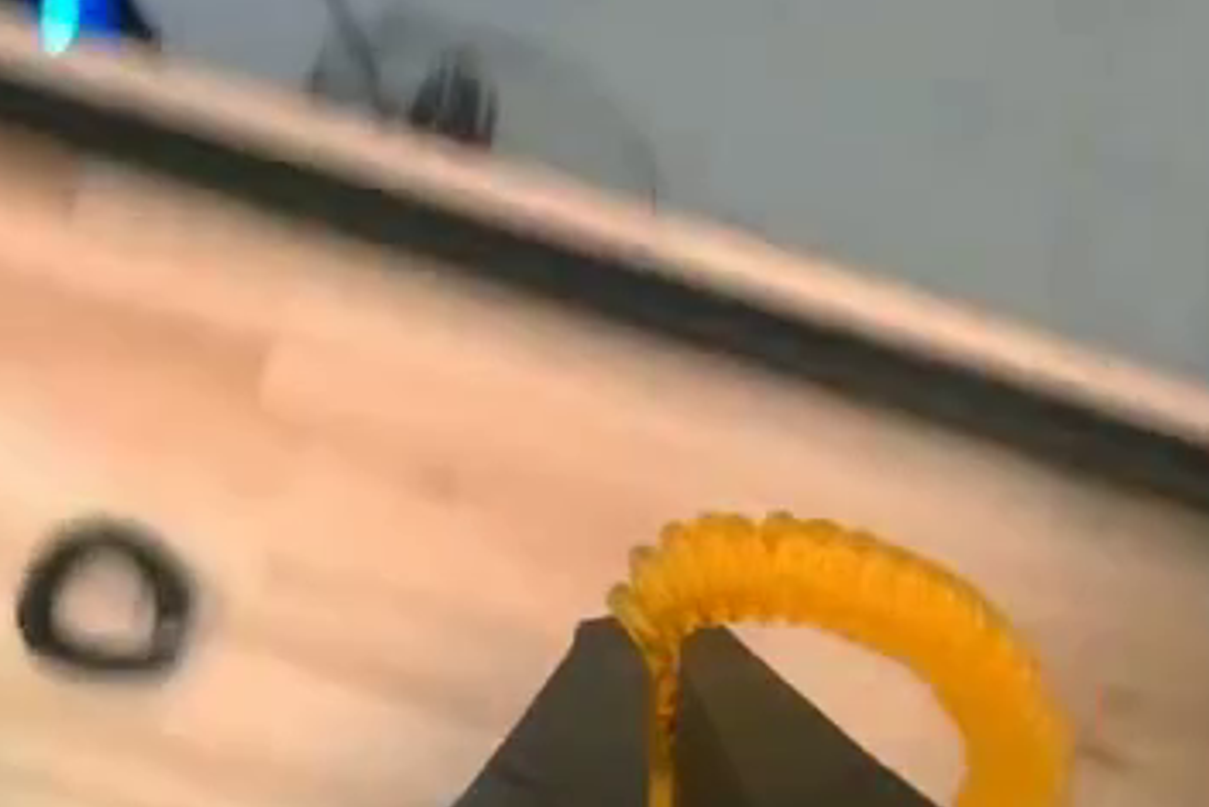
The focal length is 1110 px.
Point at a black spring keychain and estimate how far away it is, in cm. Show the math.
Position in the image: (91, 540)
Edge pixels: (28, 575), (186, 622)
Size in the image = sqrt((186 - 28)^2 + (622 - 575)^2) = 165 px
True size ≈ 5.0 cm
Depth = focal length * true size / size in the image = 1110 * 5.0 / 165 = 33.6 cm
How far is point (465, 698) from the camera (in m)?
0.34
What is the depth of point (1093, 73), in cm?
125.0
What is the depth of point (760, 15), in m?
1.25
